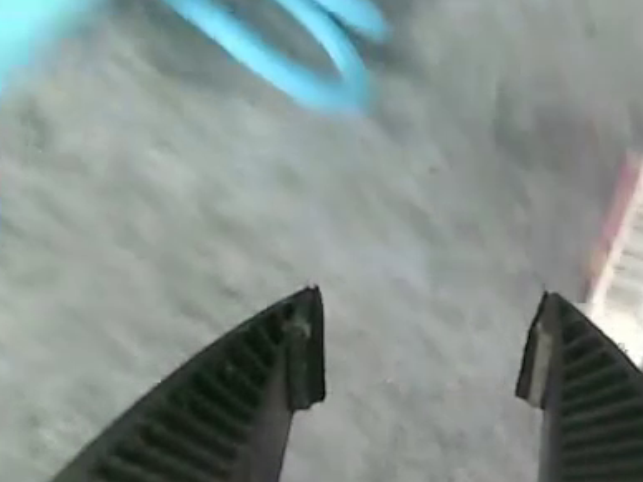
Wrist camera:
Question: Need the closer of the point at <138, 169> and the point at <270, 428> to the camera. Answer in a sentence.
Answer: Of the point at <138, 169> and the point at <270, 428>, the one in front from the camera's view is the point at <270, 428>.

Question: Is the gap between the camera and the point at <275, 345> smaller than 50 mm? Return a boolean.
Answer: false

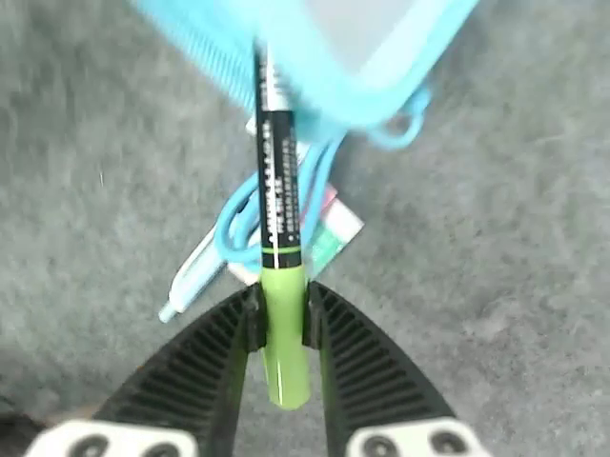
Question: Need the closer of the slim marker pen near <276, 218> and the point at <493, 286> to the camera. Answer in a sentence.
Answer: Of the slim marker pen near <276, 218> and the point at <493, 286>, the one in front from the camera's view is the slim marker pen near <276, 218>.

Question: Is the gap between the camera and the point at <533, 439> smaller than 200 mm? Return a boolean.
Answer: false

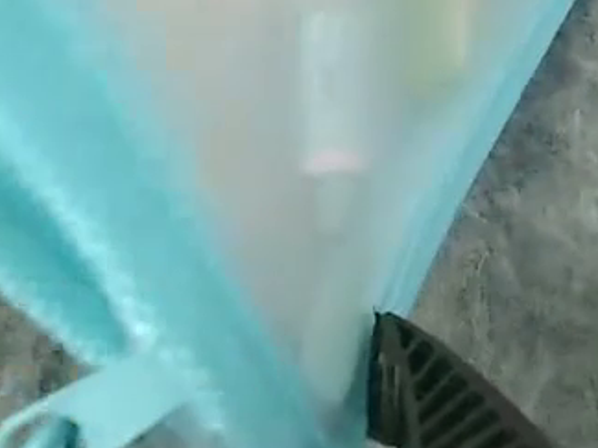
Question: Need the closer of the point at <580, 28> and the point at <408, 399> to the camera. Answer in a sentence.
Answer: Of the point at <580, 28> and the point at <408, 399>, the one in front from the camera's view is the point at <408, 399>.

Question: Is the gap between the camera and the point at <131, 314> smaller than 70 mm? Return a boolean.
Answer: false

